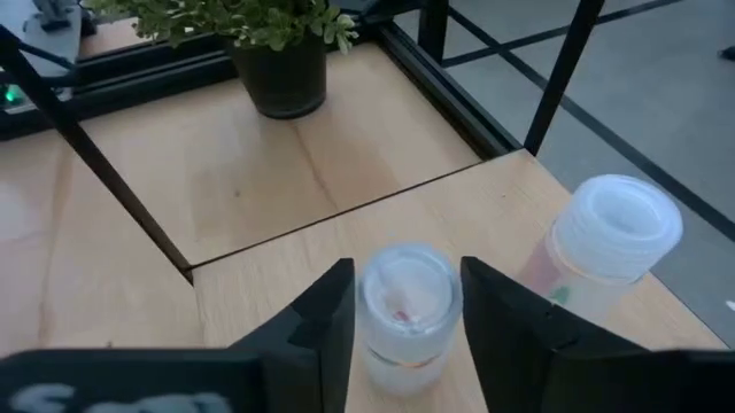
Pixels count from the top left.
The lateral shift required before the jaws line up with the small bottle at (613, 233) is 0.066 m to the right.
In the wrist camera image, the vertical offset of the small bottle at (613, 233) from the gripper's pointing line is 0.008 m up.
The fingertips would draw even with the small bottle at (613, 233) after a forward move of 0.009 m.
